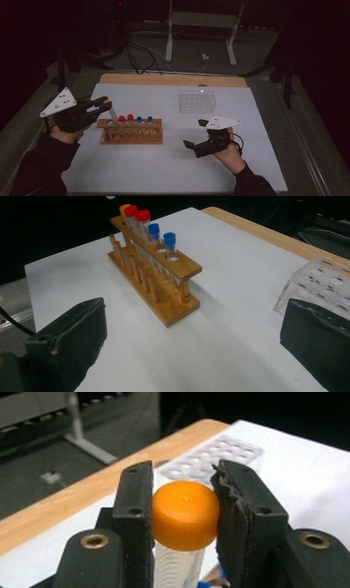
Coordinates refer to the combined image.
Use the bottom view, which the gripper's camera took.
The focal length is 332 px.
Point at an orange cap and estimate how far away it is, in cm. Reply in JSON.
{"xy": [184, 516], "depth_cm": 8.8}
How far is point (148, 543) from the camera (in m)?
0.078
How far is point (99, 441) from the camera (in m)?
2.112
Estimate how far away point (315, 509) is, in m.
0.500
